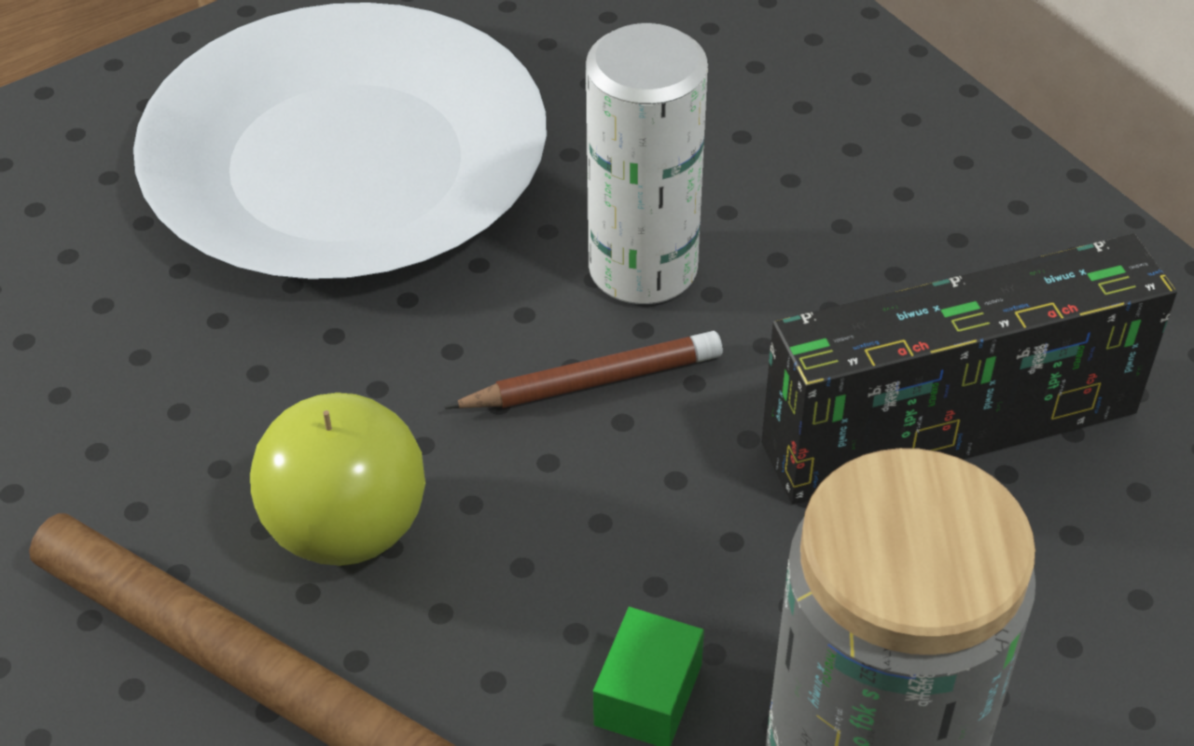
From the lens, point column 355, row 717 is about 71.3 cm away.
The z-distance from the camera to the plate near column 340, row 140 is 96.3 cm.
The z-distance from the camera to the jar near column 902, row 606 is 59.2 cm.
